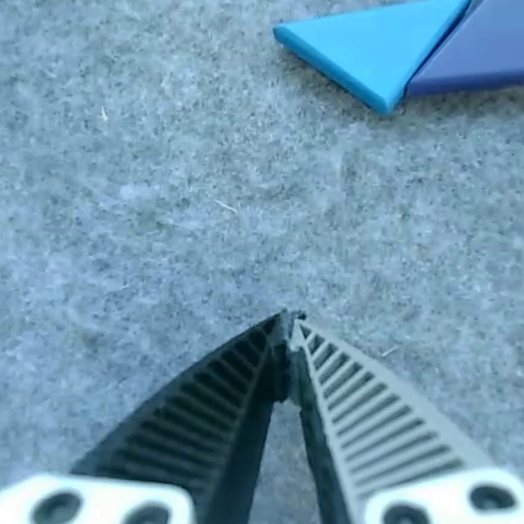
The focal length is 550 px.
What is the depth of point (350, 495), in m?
0.077
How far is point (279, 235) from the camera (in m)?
0.134
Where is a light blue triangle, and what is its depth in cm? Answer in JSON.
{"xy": [383, 43], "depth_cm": 12.6}
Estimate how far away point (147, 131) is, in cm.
14.0
